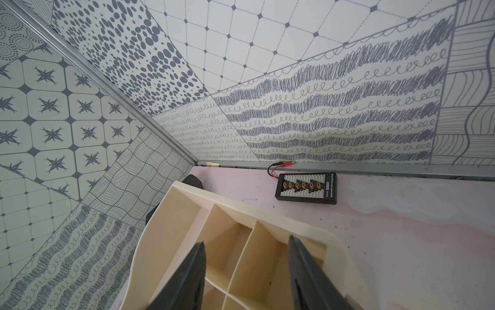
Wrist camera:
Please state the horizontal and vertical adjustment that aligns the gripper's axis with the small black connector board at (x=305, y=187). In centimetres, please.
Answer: 14.3 centimetres to the right; 17.3 centimetres down
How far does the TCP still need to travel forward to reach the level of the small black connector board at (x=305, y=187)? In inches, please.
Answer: 10.9 inches
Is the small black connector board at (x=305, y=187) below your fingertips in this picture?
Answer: no
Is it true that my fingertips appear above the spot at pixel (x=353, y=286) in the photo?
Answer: yes
